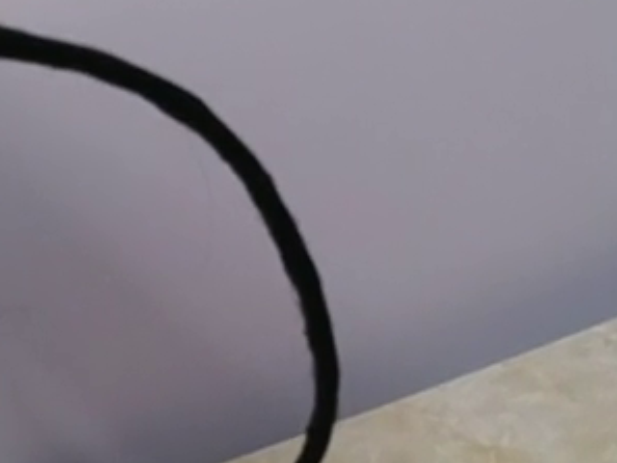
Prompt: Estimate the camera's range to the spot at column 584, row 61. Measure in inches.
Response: 28 in

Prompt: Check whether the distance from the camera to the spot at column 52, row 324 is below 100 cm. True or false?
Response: True

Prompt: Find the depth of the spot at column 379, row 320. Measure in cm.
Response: 75 cm

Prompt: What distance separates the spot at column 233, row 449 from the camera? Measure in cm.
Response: 76 cm

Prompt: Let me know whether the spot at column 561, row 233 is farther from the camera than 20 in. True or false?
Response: True

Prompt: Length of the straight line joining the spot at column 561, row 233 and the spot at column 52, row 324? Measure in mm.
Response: 363 mm

